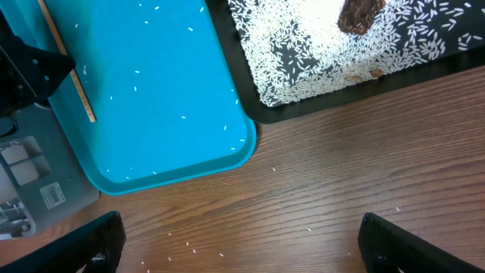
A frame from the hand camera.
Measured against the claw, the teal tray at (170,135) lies left.
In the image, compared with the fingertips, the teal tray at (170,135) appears higher.
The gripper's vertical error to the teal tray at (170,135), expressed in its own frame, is 6.9 cm down.
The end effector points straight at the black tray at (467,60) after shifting 19.6 cm to the right and 4.3 cm up.
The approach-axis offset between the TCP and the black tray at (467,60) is 14.9 cm.
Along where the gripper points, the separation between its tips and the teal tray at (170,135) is 23.6 cm.
